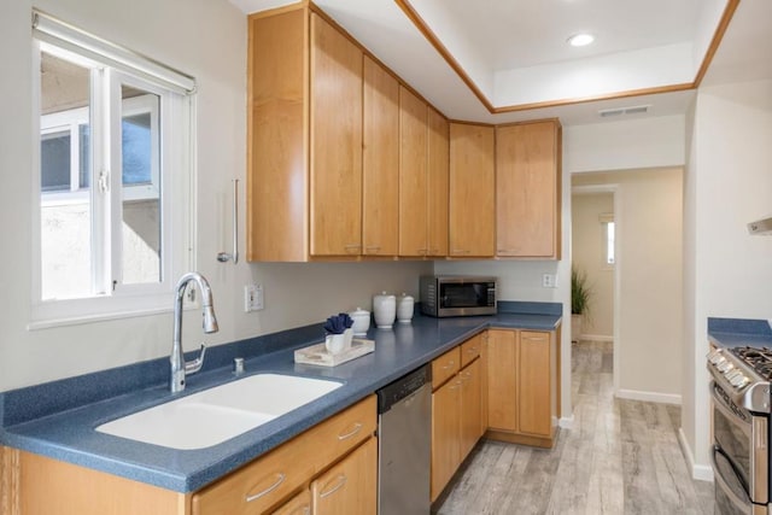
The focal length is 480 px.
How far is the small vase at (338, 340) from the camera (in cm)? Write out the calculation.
Edges: (324, 341), (352, 341)
Real span ≈ 11.7 cm
Span in pixels = 352 - 324 = 28 px
Depth = focal length * real span / span in pixels = 480 * 11.7 / 28 = 200.6 cm
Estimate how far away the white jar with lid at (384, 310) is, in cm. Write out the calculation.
Edges: (384, 291), (384, 329)
Real span ≈ 24.0 cm
Span in pixels = 329 - 291 = 38 px
Depth = focal length * real span / span in pixels = 480 * 24.0 / 38 = 303.2 cm
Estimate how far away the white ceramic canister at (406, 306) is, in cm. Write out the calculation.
Edges: (405, 293), (403, 323)
Real span ≈ 21.1 cm
Span in pixels = sqrt((405 - 403)^2 + (323 - 293)^2) = 30 px
Depth = focal length * real span / span in pixels = 480 * 21.1 / 30 = 337.6 cm
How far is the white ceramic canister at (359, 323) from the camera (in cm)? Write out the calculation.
Edges: (359, 307), (359, 336)
Real span ≈ 17.2 cm
Span in pixels = 336 - 307 = 29 px
Depth = focal length * real span / span in pixels = 480 * 17.2 / 29 = 284.7 cm
